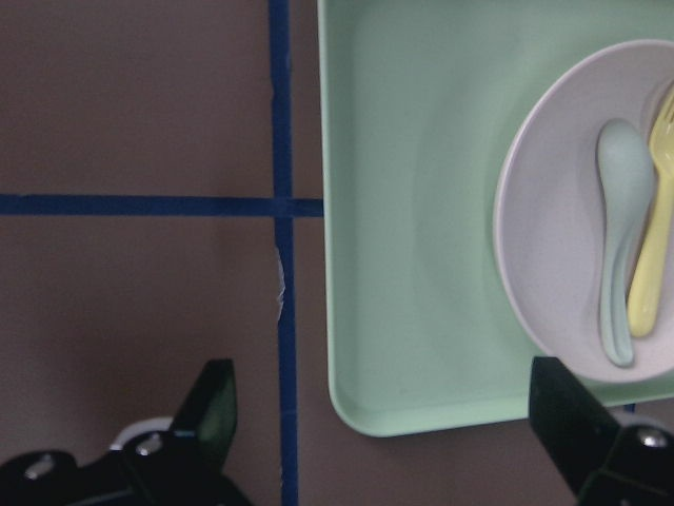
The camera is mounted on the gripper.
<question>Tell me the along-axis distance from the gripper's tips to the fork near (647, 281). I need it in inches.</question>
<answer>Still 5.9 inches.</answer>
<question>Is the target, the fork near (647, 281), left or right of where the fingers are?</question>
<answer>Right, judging by the image.</answer>
